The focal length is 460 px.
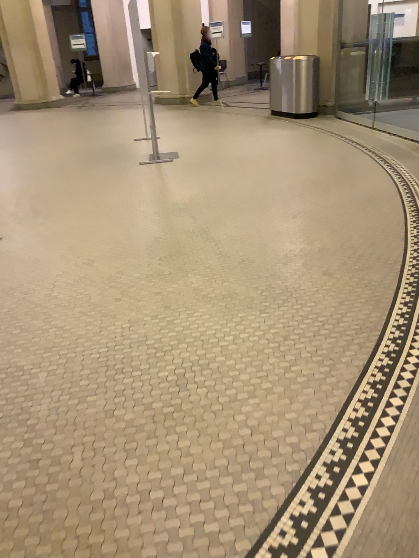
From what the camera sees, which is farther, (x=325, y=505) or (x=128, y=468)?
(x=128, y=468)

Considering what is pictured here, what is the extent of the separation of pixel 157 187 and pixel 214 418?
3522 millimetres

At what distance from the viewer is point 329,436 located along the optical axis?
1.73 m

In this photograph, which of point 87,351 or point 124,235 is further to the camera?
point 124,235

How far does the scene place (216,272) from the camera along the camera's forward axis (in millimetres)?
3057

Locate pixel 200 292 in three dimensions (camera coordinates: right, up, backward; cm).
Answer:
(-5, -12, -283)

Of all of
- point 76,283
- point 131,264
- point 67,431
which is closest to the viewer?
point 67,431

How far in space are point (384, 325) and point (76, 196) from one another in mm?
3615

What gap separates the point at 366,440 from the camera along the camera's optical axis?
1692 mm

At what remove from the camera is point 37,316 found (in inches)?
107

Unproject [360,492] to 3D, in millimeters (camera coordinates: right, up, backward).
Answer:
(492, -714, -1502)

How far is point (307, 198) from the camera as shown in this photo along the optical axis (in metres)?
4.30

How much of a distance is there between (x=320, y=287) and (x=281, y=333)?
541 mm

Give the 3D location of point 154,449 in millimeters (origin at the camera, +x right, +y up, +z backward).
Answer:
(-200, -657, -1726)

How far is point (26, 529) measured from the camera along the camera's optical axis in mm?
1475

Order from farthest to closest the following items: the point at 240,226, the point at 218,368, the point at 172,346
the point at 240,226
the point at 172,346
the point at 218,368

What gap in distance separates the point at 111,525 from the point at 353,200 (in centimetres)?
345

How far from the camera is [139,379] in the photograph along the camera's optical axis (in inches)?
83.1

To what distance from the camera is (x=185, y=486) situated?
1568mm

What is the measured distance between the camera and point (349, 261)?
304cm

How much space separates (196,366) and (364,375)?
29.6 inches

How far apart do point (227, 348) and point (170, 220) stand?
2.00 m

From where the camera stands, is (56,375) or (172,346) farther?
(172,346)
